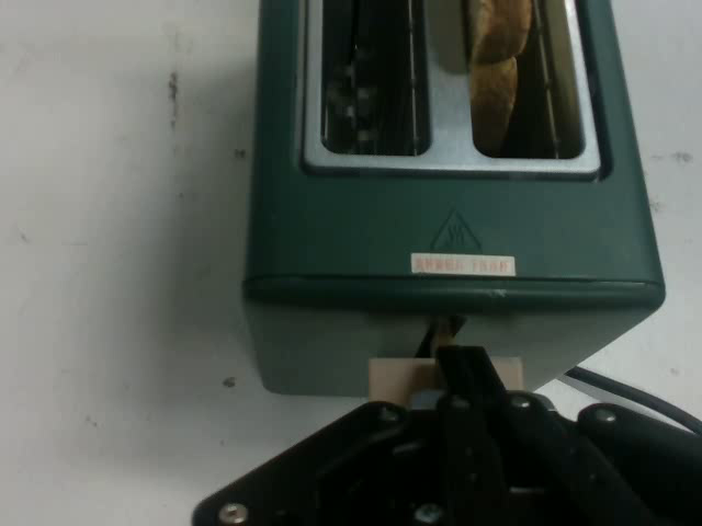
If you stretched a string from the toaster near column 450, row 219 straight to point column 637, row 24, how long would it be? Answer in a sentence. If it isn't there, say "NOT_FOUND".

The distance is about 316 mm.

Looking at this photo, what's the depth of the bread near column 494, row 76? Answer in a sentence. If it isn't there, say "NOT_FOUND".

It's roughly 232 mm from the lens.

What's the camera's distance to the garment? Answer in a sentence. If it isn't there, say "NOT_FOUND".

NOT_FOUND

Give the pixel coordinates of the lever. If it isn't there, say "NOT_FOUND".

column 396, row 381

